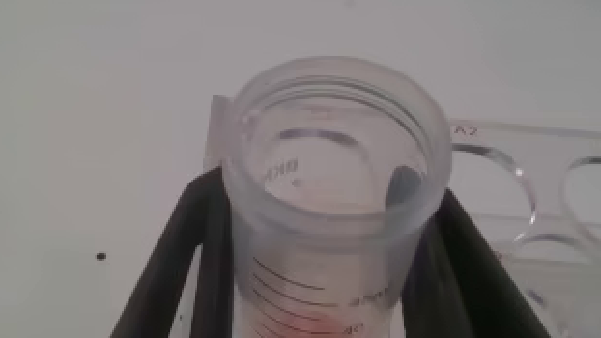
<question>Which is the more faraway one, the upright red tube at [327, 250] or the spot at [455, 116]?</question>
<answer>The spot at [455, 116].</answer>
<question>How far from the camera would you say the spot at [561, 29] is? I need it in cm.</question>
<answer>29.8 cm.</answer>
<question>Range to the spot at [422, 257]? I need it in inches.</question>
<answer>4.3 in.</answer>
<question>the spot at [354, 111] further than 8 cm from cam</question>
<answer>Yes.</answer>
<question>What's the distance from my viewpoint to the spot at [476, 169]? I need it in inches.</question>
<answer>9.5 in.</answer>
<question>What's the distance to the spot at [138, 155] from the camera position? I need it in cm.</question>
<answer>22.3 cm.</answer>
